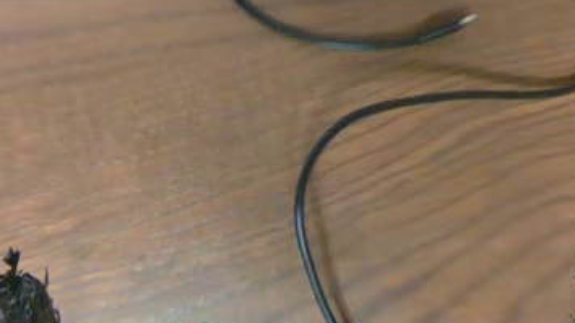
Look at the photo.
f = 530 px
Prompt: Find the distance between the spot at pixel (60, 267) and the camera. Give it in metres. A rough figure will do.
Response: 0.28 meters

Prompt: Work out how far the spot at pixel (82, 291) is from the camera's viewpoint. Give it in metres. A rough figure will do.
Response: 0.28 meters

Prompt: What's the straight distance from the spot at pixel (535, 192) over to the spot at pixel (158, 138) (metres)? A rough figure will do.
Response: 0.20 meters

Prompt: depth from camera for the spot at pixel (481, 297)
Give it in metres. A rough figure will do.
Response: 0.28 meters

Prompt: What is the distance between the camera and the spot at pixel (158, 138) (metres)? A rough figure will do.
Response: 0.28 meters

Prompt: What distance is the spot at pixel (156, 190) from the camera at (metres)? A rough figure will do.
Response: 0.28 meters

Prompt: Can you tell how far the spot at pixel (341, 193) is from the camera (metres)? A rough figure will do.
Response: 0.28 meters

